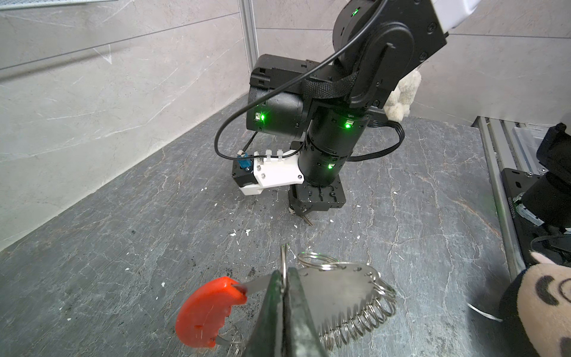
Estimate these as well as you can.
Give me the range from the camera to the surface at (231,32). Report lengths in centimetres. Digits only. 67.7
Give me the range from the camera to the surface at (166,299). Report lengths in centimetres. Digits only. 27.2
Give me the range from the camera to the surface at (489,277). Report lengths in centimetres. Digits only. 26.3
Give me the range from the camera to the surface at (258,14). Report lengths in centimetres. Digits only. 68.5
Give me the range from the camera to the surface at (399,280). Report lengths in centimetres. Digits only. 26.8
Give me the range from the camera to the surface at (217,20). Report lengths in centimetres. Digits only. 61.9
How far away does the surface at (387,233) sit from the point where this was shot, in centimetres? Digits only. 31.8
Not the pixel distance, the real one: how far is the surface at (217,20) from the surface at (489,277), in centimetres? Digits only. 82.3
